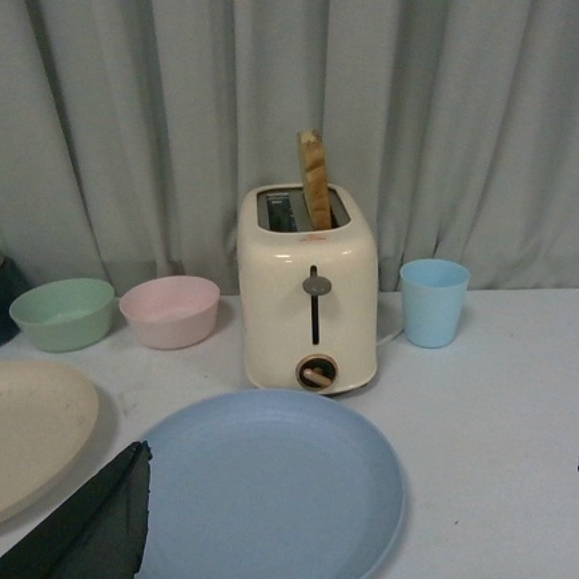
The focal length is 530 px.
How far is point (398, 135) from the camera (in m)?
0.60
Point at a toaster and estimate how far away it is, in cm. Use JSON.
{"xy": [308, 282], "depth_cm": 44.4}
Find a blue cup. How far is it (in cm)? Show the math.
Position in the image: (421, 282)
Edge pixels: (435, 258), (435, 346)
Span in the image = 346 - 258 = 88 px
Physical span ≈ 10.3 cm
Depth = focal length * physical span / span in the image = 530 * 10.3 / 88 = 62.0 cm
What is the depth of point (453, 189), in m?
0.63
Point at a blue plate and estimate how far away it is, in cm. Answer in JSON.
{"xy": [278, 498], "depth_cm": 41.6}
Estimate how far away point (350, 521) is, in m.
0.39
